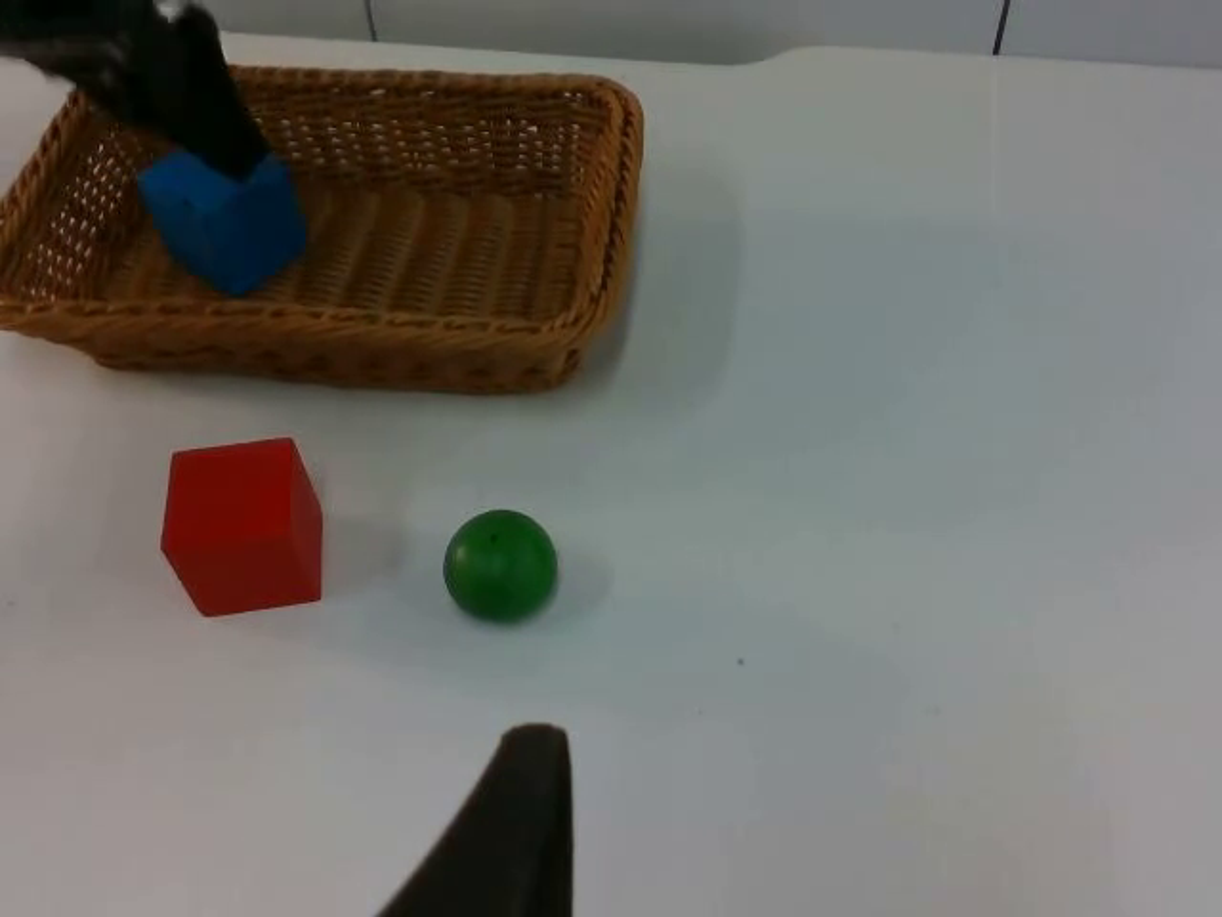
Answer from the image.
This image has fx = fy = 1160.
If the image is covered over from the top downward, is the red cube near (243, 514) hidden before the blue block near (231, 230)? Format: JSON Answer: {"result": "no"}
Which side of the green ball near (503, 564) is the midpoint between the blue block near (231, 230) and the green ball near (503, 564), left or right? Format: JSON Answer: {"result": "left"}
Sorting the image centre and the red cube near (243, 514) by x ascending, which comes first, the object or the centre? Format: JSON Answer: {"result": "the object"}
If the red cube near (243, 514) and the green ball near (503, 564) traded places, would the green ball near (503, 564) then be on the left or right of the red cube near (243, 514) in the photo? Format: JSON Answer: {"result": "left"}
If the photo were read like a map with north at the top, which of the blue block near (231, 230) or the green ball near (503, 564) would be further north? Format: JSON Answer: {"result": "the blue block"}
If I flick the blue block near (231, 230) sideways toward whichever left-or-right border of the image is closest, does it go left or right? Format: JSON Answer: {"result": "left"}
